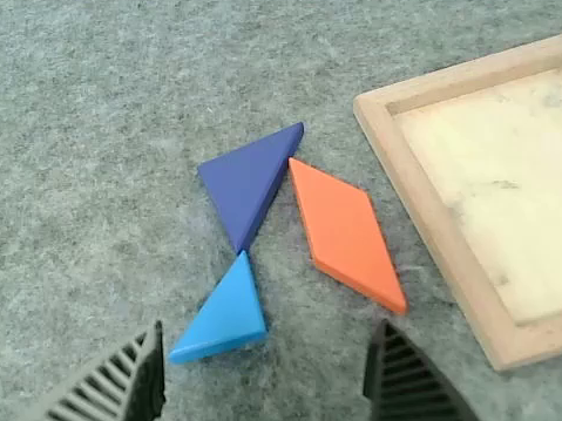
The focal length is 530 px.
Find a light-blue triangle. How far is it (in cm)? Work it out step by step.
Location: (224, 313)
Endpoints: (204, 304), (255, 341)
Size in the image = √((255 − 204)² + (341 − 304)²) = 63 px
True size ≈ 2.2 cm
Depth = focal length × true size ÷ size in the image = 530 × 2.2 ÷ 63 = 18.5 cm
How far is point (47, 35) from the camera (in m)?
0.291
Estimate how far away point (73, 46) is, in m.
0.282
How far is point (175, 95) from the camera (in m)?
0.251
